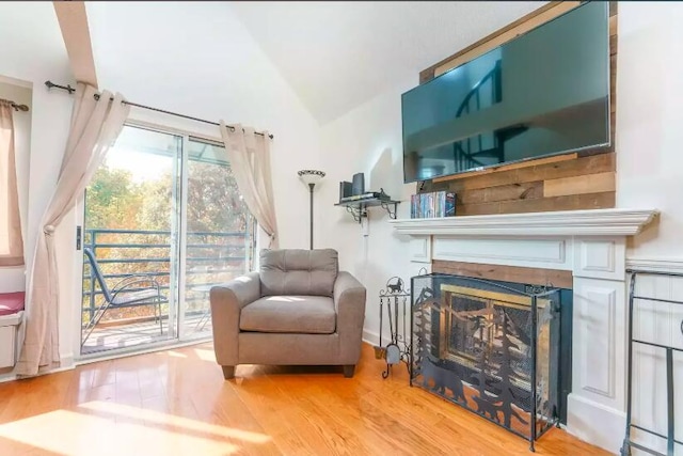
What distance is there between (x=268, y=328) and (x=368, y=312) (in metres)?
1.05

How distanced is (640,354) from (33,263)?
3.25m

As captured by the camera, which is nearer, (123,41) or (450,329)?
(123,41)

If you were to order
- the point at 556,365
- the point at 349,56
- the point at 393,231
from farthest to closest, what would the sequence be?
the point at 393,231, the point at 556,365, the point at 349,56

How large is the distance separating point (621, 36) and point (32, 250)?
337 centimetres

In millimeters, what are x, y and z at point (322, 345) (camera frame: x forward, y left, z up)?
(1874, 116, -731)

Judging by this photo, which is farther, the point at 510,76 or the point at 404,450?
the point at 404,450

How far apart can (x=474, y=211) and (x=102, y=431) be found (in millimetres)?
2228

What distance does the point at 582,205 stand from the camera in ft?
4.68

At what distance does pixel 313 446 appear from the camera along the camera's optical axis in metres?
1.30

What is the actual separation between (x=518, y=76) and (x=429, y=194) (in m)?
1.00

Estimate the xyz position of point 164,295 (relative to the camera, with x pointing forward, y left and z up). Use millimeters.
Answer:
(2516, 1476, -562)

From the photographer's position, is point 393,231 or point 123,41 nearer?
point 123,41

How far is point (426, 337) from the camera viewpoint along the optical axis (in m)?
1.85

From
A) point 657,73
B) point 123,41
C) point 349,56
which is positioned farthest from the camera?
point 657,73

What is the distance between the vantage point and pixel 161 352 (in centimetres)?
235

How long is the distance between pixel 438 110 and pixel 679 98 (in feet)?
3.07

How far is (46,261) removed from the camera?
1897 mm

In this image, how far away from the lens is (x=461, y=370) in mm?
1679

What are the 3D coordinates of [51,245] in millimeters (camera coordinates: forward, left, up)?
(1922, 1850, -109)

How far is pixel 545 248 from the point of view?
152 cm

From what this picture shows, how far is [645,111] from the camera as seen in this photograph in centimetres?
125

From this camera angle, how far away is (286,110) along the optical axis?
9.70 feet
